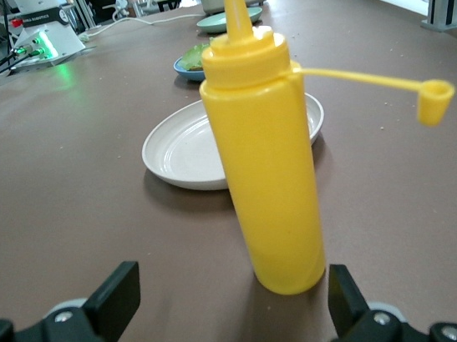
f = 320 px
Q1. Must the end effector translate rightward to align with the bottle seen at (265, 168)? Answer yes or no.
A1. yes

